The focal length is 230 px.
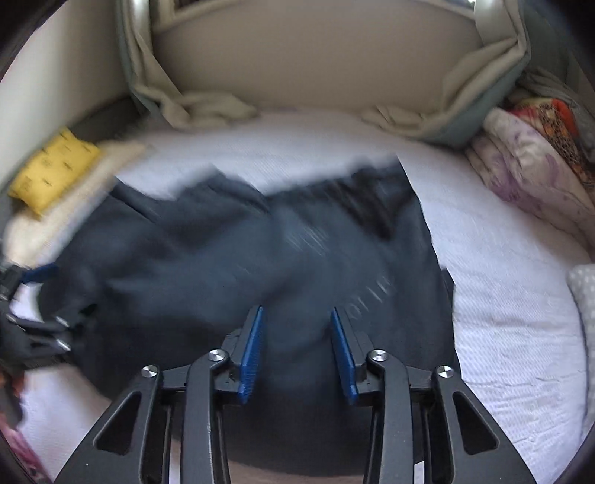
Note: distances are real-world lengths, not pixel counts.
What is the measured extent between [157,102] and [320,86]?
619 millimetres

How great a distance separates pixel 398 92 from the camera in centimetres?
58.4

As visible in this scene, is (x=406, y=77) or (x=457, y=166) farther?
(x=406, y=77)

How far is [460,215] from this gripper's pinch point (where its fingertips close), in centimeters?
34.5

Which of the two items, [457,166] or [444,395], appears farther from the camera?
[457,166]

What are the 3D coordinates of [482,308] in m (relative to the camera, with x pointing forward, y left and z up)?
(0.201, -0.225, -0.064)

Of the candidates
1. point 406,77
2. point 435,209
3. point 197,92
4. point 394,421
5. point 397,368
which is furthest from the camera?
point 197,92

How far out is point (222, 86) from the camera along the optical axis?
2.288ft

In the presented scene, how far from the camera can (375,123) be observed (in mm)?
605

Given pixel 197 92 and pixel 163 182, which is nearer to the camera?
pixel 163 182

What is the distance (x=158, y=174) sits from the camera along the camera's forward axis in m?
0.460

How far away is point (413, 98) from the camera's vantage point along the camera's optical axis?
57.9cm

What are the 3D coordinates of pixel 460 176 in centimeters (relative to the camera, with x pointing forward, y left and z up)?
(39.6, -37.3, 17.5)

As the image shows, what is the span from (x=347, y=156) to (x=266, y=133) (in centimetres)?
23.5

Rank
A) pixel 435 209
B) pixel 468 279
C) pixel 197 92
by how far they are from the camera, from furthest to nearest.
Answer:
pixel 197 92, pixel 435 209, pixel 468 279

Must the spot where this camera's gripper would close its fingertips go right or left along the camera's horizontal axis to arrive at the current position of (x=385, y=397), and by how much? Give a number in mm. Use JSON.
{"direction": "right", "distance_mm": 27}

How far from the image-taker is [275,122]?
612 millimetres

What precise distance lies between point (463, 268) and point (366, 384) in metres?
0.260

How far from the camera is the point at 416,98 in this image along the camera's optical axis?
0.576 m

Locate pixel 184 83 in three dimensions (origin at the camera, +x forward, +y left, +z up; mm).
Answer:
(692, 469, 729)

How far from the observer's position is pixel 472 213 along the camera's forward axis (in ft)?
1.022

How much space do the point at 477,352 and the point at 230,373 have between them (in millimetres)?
245

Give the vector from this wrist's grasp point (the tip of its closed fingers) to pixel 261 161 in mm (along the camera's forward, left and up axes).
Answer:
(313, 68, 226)

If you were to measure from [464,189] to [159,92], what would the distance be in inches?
39.27

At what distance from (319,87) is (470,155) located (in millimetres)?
547

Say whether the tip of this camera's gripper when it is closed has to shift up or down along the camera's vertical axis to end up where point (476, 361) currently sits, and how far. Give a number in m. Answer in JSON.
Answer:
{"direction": "down", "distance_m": 0.074}

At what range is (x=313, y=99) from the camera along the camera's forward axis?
2.266 ft
